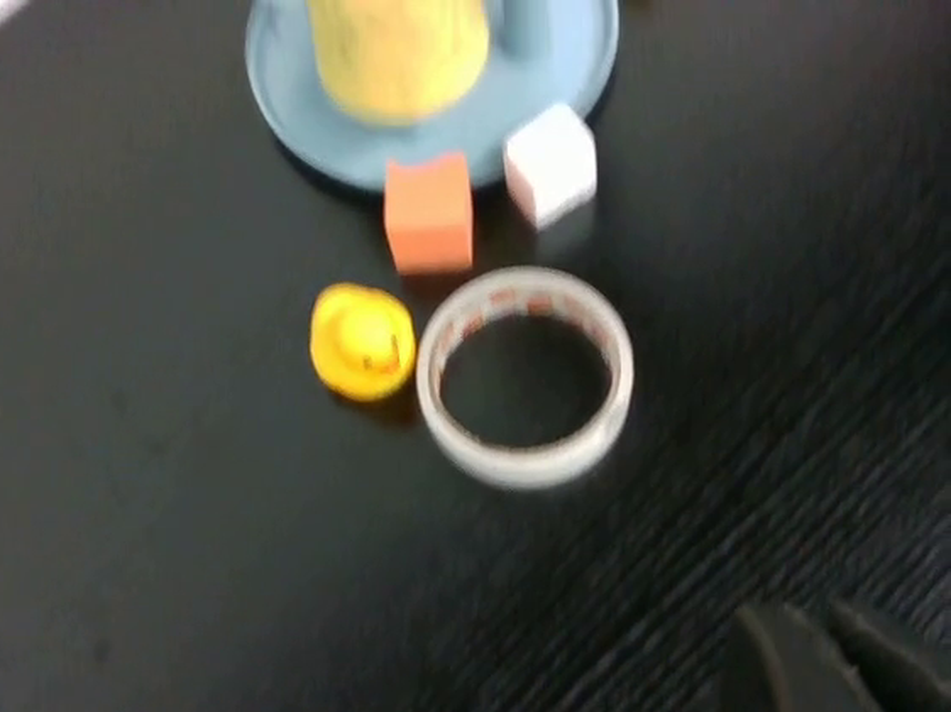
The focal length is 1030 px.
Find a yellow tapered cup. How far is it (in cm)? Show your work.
Position in the image: (396, 60)
Edges: (317, 62), (486, 62)
Apparent size = 486 - 317 = 169 px
True size ~ 7.9 cm
Depth = focal length * true size / apparent size = 1030 * 7.9 / 169 = 48.1 cm
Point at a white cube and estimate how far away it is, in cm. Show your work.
Position in the image: (550, 156)
Edges: (510, 193), (593, 138)
Apparent size = sqrt((593 - 510)**2 + (193 - 138)**2) = 100 px
True size ~ 4.6 cm
Depth = focal length * true size / apparent size = 1030 * 4.6 / 100 = 47.4 cm
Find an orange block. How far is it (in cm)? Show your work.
Position in the image: (427, 198)
Edges: (424, 164), (432, 271)
Apparent size = sqrt((432 - 424)**2 + (271 - 164)**2) = 107 px
True size ~ 5.0 cm
Depth = focal length * true size / apparent size = 1030 * 5.0 / 107 = 48.1 cm
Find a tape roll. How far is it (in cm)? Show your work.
Position in the image: (508, 291)
Edges: (417, 377), (633, 377)
Apparent size = 633 - 417 = 216 px
True size ~ 9.4 cm
Depth = focal length * true size / apparent size = 1030 * 9.4 / 216 = 44.8 cm
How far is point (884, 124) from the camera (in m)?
0.500
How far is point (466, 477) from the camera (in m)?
0.446
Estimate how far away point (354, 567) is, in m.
0.434
